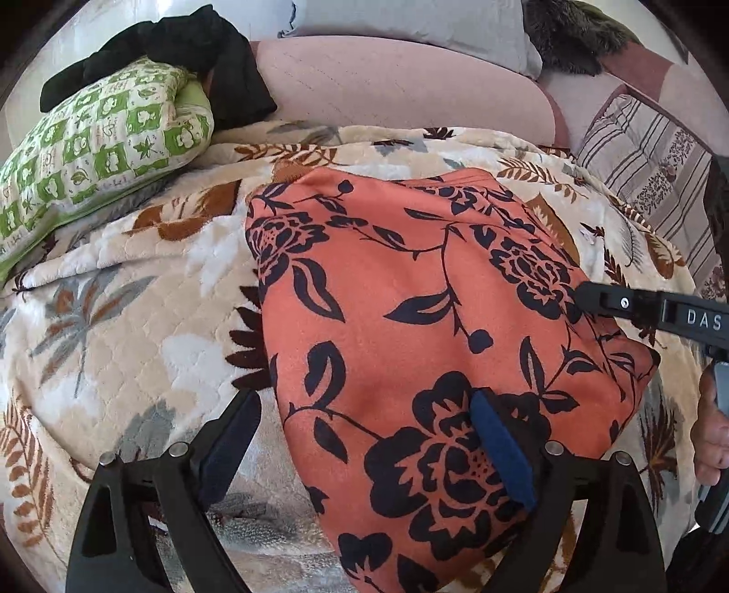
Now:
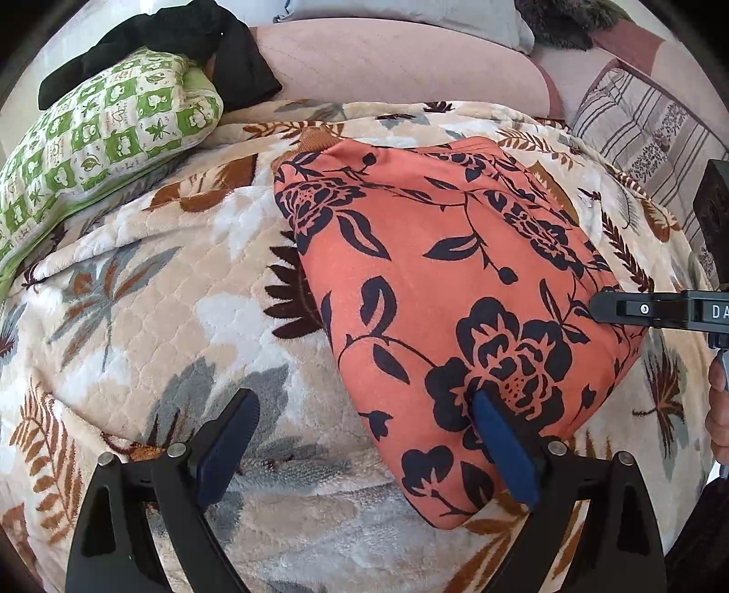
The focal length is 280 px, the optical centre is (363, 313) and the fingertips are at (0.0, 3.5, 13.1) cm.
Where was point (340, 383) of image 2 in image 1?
[287, 448]
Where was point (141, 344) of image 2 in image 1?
[109, 377]
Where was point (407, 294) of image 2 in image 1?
[359, 362]
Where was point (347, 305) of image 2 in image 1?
[292, 371]
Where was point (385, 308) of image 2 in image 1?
[332, 378]
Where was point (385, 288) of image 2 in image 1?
[334, 355]
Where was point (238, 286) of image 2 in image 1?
[204, 327]
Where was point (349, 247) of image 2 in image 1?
[300, 305]
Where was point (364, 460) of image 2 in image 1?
[310, 527]
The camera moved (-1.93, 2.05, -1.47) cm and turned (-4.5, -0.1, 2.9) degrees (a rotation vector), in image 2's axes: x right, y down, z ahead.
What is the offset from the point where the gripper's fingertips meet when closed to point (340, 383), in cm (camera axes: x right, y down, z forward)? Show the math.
Same point in image 1: (287, 448)
Lens distortion: too large to triangulate
Estimated depth: about 15.0 cm
Right of the camera = (x - centre x) * depth / focal length = (340 - 363) * 15.0 / 280 = -1.2 cm
Down from the camera = (y - centre y) * depth / focal length = (383 - 313) * 15.0 / 280 = 3.8 cm
Offset = (right, down, depth) - fingertips = (-1.2, 3.8, 15.0) - (0.0, 3.5, 13.1) = (-1.2, 0.3, 1.9) cm
Between the fingers? no
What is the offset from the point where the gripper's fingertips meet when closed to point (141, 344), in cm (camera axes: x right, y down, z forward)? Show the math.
Same point in image 1: (109, 377)
Lens distortion: too large to triangulate
Estimated depth: about 14.8 cm
Right of the camera: about -15.4 cm
Down from the camera: about 2.2 cm
Offset = (right, down, depth) - fingertips = (-15.4, 2.2, 14.8) - (0.0, 3.5, 13.1) = (-15.4, -1.3, 1.7) cm
Between the fingers? no
